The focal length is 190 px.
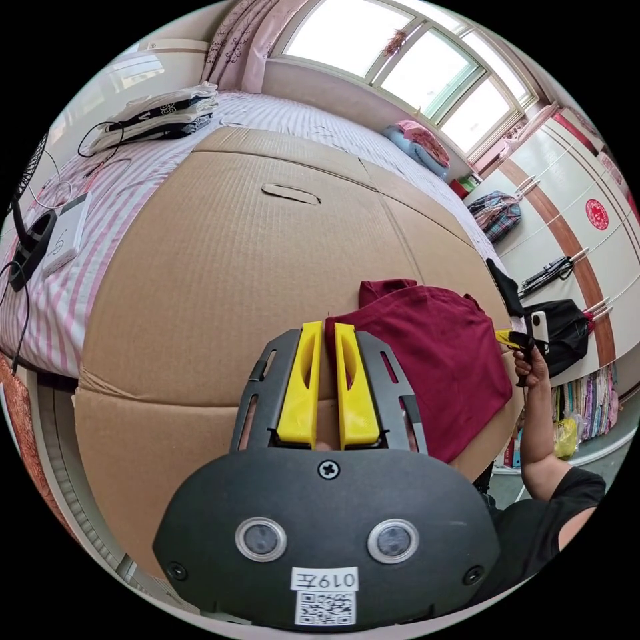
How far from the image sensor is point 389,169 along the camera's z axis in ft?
3.147

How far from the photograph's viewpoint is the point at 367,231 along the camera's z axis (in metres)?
0.457

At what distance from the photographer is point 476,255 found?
909 millimetres

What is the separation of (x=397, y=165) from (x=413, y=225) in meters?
1.061

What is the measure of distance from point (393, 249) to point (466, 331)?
315 mm

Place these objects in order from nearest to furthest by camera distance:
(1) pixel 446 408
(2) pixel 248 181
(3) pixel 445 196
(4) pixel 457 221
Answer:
(1) pixel 446 408 < (2) pixel 248 181 < (4) pixel 457 221 < (3) pixel 445 196

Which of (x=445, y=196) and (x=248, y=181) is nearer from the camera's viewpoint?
(x=248, y=181)

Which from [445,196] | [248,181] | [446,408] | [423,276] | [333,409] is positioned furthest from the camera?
[445,196]

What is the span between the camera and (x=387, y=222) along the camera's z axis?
0.527 meters

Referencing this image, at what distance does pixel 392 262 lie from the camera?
0.444 meters

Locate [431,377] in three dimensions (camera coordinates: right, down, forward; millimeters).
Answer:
(211, 100, 322)

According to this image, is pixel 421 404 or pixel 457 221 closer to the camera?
pixel 421 404

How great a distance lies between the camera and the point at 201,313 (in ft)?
0.767

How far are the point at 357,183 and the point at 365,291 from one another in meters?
0.522

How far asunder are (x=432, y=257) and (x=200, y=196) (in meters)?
0.701

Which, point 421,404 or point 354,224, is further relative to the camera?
point 354,224

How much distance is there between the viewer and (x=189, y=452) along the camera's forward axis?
0.164 meters

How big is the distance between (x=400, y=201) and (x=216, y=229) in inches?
29.03

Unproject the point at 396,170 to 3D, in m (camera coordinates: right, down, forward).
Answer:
(0.534, -1.122, 1.022)

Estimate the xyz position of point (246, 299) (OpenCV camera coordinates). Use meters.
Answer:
(-0.115, -0.040, 0.269)

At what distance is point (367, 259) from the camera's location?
1.340ft

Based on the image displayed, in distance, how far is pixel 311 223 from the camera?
15.20 inches

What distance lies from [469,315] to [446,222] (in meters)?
0.739
